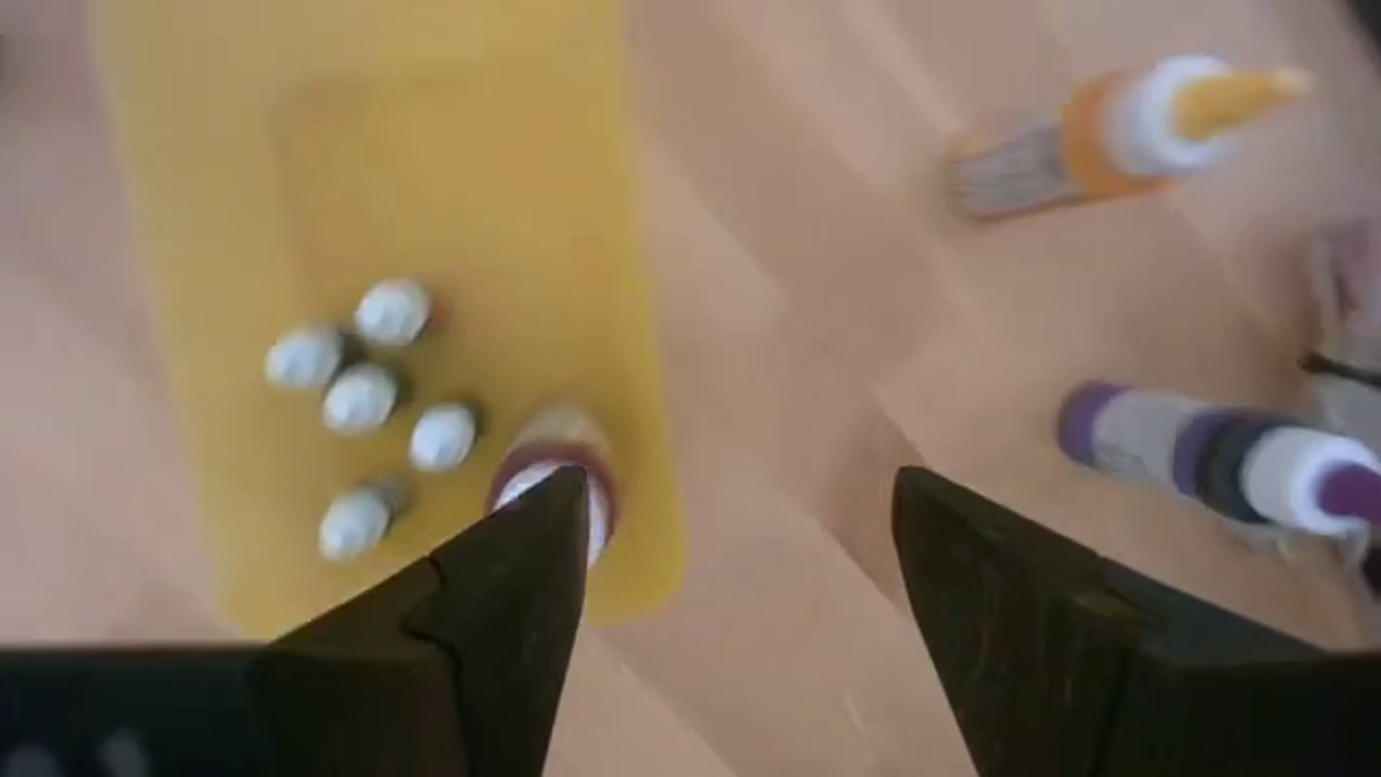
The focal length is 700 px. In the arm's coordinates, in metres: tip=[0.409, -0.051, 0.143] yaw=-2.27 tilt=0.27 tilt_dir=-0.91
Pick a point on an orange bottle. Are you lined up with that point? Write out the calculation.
Orange bottle: pixel (1144, 128)
Going straight down, the gripper lands at: (697, 401)
Offset right in the picture ≈ 0.105 m
Offset up in the picture ≈ 0.078 m
Picture right, in the arm's axes = (cos(yaw), sin(yaw)) = (cos(-2.27), sin(-2.27)) = (-0.644, -0.765)
Picture up, in the arm's axes = (-sin(yaw), cos(yaw)) = (0.765, -0.644)
Move = offset right * picture right + offset up * picture up = 0.105 * (-0.644, -0.765) + 0.078 * (0.765, -0.644) = (-0.008, -0.131) m
New position = tip + move = (0.409, -0.051) + (-0.008, -0.131) = (0.401, -0.182) m
Length of the move = sqrt((-0.008)^2 + (-0.131)^2) = 0.131 m
Lined up (within 0.02 m)? 0.131 >= 0.02, so no
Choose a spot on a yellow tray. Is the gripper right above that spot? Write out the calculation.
Yellow tray: pixel (372, 139)
Going straight down, the gripper lands at: (697, 401)
Offset right in the picture ≈ -0.111 m
Offset up in the picture ≈ 0.091 m
Picture right, in the arm's axes = (cos(yaw), sin(yaw)) = (cos(-2.27), sin(-2.27)) = (-0.644, -0.765)
Picture up, in the arm's axes = (-sin(yaw), cos(yaw)) = (0.765, -0.644)
Move = offset right * picture right + offset up * picture up = -0.111 * (-0.644, -0.765) + 0.091 * (0.765, -0.644) = (0.141, 0.026) m
New position = tip + move = (0.409, -0.051) + (0.141, 0.026) = (0.550, -0.025) m
Length of the move = sqrt(0.141^2 + 0.026^2) = 0.143 m
Lined up (within 0.02 m)? 0.143 >= 0.02, so no
